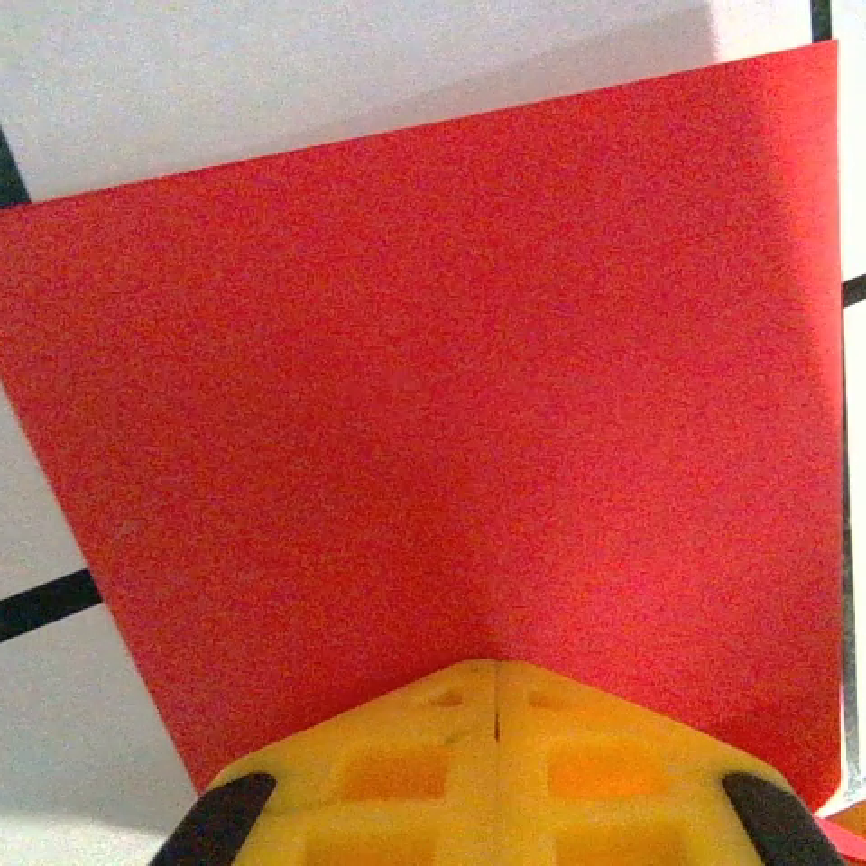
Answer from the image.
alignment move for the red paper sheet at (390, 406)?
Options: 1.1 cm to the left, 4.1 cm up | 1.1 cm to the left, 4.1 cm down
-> 1.1 cm to the left, 4.1 cm up
